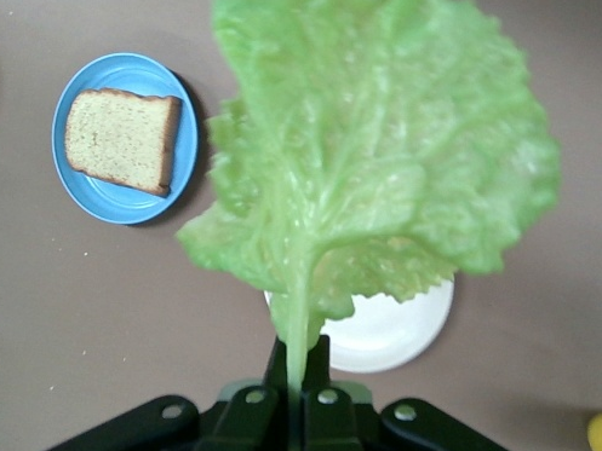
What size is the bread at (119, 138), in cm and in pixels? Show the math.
Real size ≈ 10.9 cm
Edges: (113, 183), (126, 91)
Apparent size = √((126 − 113)² + (183 − 91)²) = 93 px
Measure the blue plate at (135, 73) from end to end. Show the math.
Real size ≈ 19.6 cm
Edges: (125, 53), (125, 223)
Apparent size = 223 − 53 = 170 px
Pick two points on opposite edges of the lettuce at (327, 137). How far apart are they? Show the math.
Real size ≈ 9.7 cm
Edges: (207, 209), (502, 34)
Apparent size = √((502 − 207)² + (209 − 34)²) = 343 px
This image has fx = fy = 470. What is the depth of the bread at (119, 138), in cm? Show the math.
Distance from the camera = focal length × real size / apparent size = 470 × 10.9 / 93 = 55.1 cm
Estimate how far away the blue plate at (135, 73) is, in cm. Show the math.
Distance from the camera = focal length × real size / apparent size = 470 × 19.6 / 170 = 54.2 cm
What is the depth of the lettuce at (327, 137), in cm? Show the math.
Distance from the camera = focal length × real size / apparent size = 470 × 9.7 / 343 = 13.3 cm
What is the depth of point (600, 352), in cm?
44.1
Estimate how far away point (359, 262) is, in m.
0.13
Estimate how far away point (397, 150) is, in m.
0.12
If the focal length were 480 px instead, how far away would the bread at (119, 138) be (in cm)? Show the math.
Distance from the camera = focal length × real size / apparent size = 480 × 10.9 / 93 = 56.3 cm
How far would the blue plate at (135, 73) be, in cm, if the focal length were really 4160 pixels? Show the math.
Distance from the camera = focal length × real size / apparent size = 4160 × 19.6 / 170 = 479.6 cm
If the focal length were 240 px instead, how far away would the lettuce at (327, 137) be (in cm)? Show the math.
Distance from the camera = focal length × real size / apparent size = 240 × 9.7 / 343 = 6.8 cm
